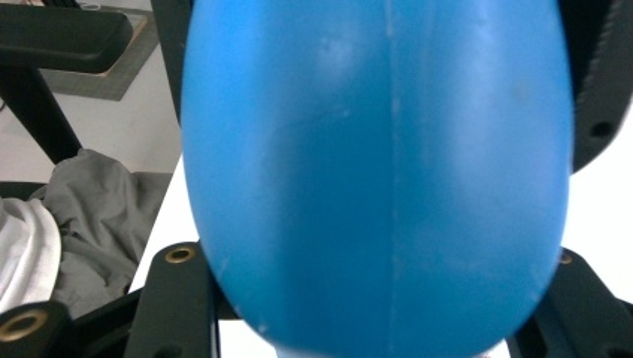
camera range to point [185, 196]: 26.8 cm.
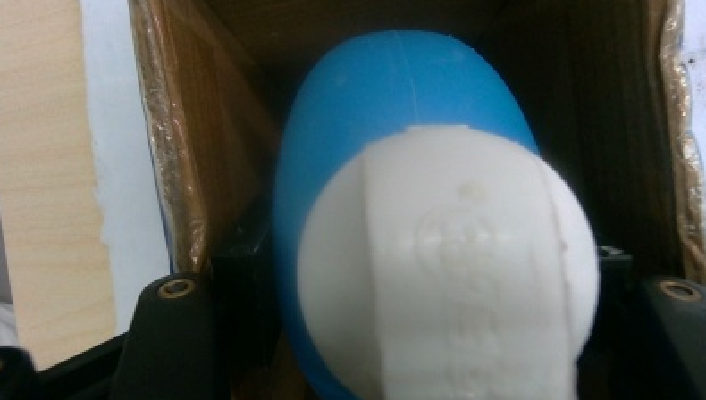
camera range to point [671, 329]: 5.9 cm.
